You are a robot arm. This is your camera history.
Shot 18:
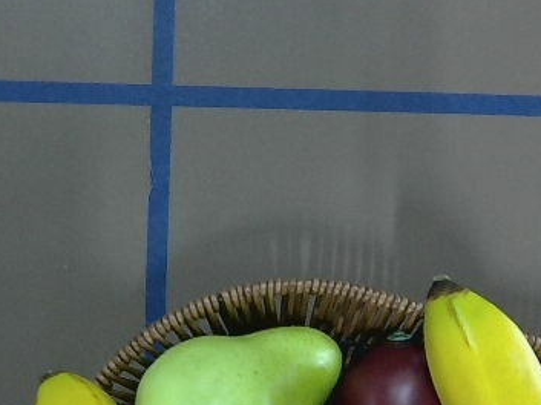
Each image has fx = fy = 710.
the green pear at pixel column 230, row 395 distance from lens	246 mm
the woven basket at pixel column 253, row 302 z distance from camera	277 mm
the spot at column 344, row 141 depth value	343 mm
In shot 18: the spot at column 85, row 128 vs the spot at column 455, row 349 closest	the spot at column 455, row 349
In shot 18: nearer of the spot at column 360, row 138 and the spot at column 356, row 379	the spot at column 356, row 379
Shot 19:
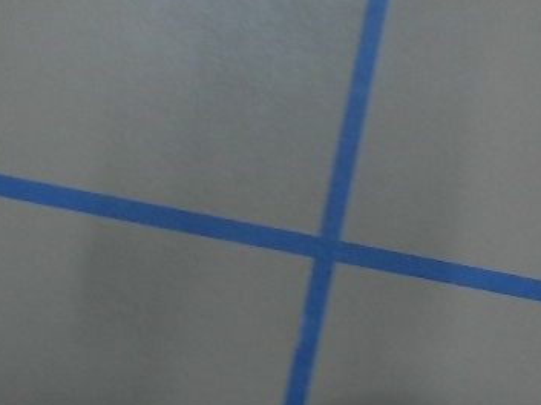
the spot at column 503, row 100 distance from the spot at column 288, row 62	106 mm
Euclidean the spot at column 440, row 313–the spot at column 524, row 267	48 mm
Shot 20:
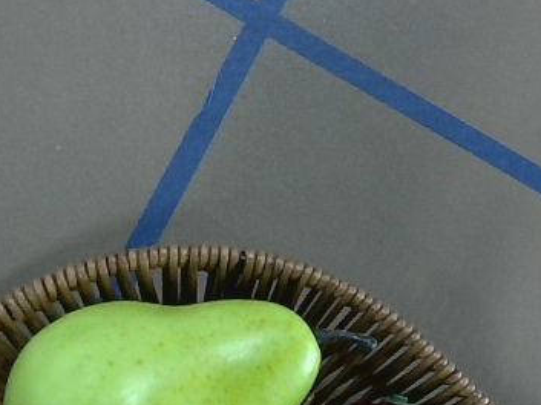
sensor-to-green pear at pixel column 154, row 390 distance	182 mm
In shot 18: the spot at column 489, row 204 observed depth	348 mm
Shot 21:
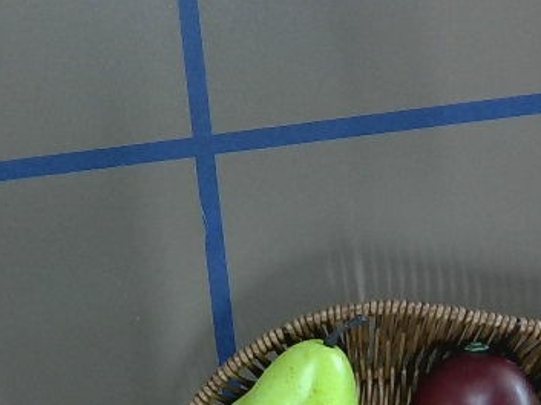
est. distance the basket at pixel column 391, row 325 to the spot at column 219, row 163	118 mm
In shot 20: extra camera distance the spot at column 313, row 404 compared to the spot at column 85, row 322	61 mm
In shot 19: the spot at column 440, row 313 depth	327 mm
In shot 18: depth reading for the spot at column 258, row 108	339 mm
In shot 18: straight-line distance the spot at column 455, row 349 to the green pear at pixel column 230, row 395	81 mm
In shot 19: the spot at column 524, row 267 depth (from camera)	339 mm
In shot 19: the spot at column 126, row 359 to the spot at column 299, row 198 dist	105 mm
